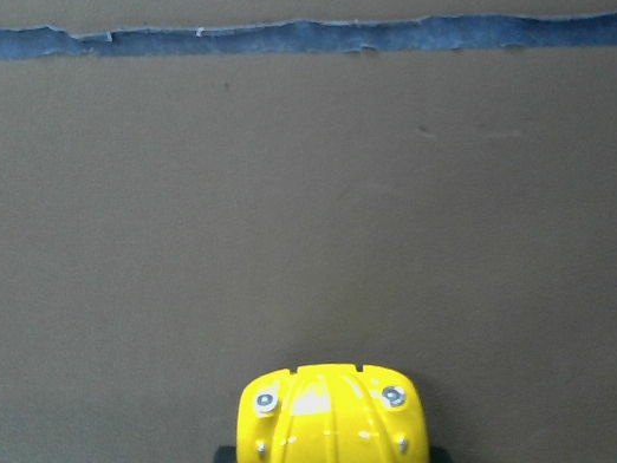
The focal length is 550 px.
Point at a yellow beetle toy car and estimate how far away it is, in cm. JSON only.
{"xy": [315, 412], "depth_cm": 12.5}
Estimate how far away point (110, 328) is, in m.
0.160
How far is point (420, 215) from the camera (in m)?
0.157
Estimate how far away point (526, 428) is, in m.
0.155
